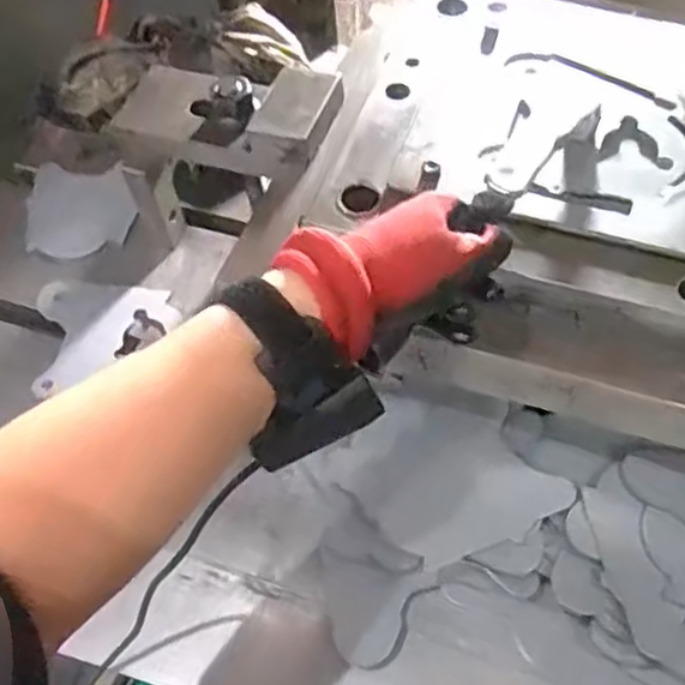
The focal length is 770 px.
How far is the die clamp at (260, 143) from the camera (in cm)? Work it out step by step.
Endpoints: (117, 112), (329, 128)
Real size ≈ 17.6 cm
Apparent size = √((329 − 117)² + (128 − 112)²) = 213 px
Depth = focal length × real size ÷ apparent size = 770 × 17.6 ÷ 213 = 63.6 cm
